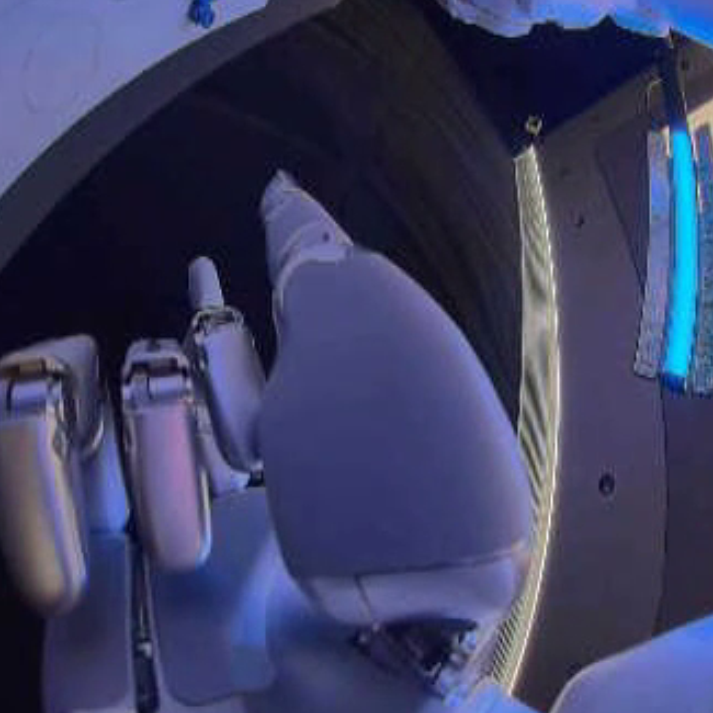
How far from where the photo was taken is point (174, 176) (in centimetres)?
27.9

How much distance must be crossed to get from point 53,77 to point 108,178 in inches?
5.72

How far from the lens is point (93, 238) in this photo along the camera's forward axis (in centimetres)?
20.5

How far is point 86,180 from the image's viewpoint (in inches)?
7.39

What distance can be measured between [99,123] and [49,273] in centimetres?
12.7

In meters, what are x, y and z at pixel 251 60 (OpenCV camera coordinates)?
(-0.156, -0.390, 0.361)

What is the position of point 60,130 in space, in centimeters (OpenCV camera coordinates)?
(-21.4, -13.1, 11.5)

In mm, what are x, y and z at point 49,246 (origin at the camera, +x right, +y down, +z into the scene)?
(-282, -75, 166)

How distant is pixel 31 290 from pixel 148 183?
162 millimetres

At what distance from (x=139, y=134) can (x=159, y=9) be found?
141 mm

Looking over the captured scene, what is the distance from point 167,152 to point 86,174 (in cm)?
10.6

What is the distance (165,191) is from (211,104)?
135 millimetres

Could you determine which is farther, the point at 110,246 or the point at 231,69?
the point at 231,69

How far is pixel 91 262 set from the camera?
207 millimetres

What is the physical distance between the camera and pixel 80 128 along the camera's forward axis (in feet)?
0.472

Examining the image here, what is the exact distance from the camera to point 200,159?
1.014 ft

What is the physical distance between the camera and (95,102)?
0.436 ft

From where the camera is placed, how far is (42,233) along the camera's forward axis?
157 millimetres

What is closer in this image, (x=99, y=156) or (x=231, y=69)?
(x=99, y=156)

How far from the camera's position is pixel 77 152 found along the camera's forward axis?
0.157m
